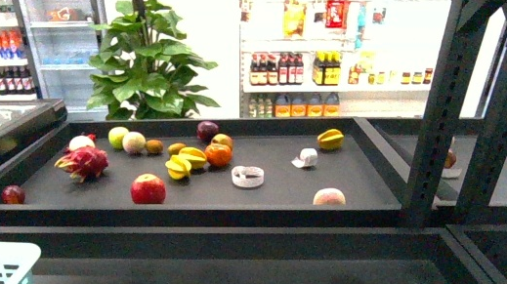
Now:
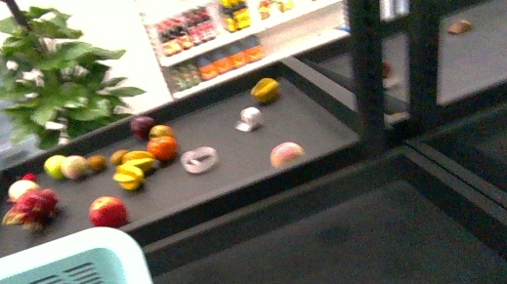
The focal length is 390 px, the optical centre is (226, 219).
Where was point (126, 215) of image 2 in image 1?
[163, 196]
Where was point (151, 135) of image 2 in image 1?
[213, 140]
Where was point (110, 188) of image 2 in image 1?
[158, 171]
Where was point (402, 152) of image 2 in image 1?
[440, 233]
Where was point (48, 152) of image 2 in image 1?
[117, 122]
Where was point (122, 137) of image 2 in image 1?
[186, 133]
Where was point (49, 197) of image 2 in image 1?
[102, 158]
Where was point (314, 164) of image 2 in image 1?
[351, 214]
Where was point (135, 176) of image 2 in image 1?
[184, 168]
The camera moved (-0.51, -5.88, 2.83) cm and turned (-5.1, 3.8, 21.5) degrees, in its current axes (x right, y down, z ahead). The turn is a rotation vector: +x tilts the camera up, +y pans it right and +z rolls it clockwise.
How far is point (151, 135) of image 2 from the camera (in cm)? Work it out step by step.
Same point in image 1: (213, 140)
Lens distortion: small
Corrected for the turn = (213, 140) rotated by (5.1, -3.8, -21.5) degrees = (152, 119)
Disparity in y = 119 - 135 = -16 px
Pixels from centre = 119 - 219 = -100 px
Depth = (focal length × move down - pixels from centre × move ahead) / disparity = (390 × (-5.88) - (-100) × 2.83) / (-16) = (-2293.2 - (-283)) / (-16) = -2010.2 / (-16) = 125.6 cm
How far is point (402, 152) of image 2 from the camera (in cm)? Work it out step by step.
Same point in image 1: (440, 233)
Lens distortion: small
Corrected for the turn = (440, 233) rotated by (5.1, -3.8, -21.5) degrees = (394, 126)
Disparity in y = 126 - 152 = -26 px
Pixels from centre = 126 - 219 = -93 px
Depth = (focal length × move down - pixels from centre × move ahead) / disparity = (390 × (-5.88) - (-93) × 2.83) / (-26) = (-2293.2 - (-263.19)) / (-26) = -2030.01 / (-26) = 78.1 cm
